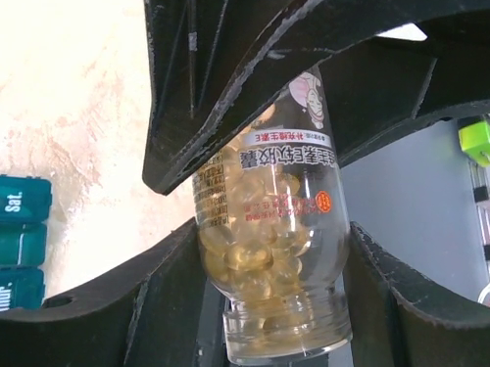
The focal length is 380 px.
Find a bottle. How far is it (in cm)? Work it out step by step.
Location: (271, 208)
Endpoints: (199, 233), (345, 208)
Apparent size = √((345 - 199)² + (233 - 208)²) = 148 px
Real size ≈ 4.5 cm
Distance from the camera = focal length · real size / apparent size = 380 · 4.5 / 148 = 11.6 cm
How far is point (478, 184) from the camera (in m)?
0.75
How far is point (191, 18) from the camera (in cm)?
10.1
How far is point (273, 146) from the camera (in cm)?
11.2
